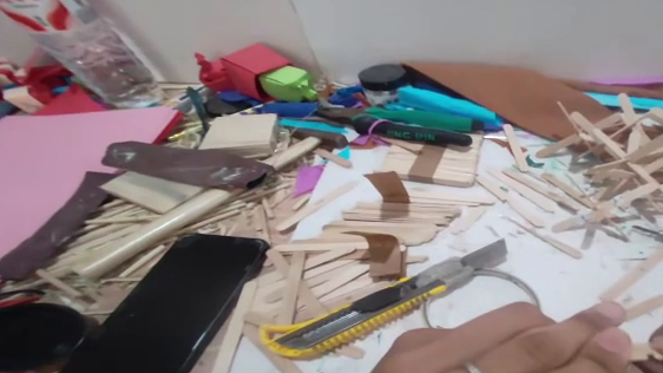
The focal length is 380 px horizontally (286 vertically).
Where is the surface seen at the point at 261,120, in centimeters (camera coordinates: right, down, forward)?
(-6.8, -9.5, 51.0)

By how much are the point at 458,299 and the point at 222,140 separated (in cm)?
33.4

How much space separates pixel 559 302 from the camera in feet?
0.71

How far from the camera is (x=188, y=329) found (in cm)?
29.7

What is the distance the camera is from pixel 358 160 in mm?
416

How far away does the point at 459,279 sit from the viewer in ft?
0.82

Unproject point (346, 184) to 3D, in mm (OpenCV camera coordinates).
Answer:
(15, -3, 386)

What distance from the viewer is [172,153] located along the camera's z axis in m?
0.46

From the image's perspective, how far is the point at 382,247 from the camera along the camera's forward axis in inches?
11.44

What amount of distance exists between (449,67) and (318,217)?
27.2cm

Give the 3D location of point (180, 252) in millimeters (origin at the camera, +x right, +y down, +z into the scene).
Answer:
(-112, 73, 357)

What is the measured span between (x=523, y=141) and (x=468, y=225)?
0.15 metres

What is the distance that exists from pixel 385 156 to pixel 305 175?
0.08 metres

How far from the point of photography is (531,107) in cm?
38.7

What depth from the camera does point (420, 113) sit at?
43.5 cm

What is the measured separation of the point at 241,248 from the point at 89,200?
17.6 cm

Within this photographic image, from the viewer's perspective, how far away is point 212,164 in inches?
17.36

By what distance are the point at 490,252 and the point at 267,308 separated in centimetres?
17.0
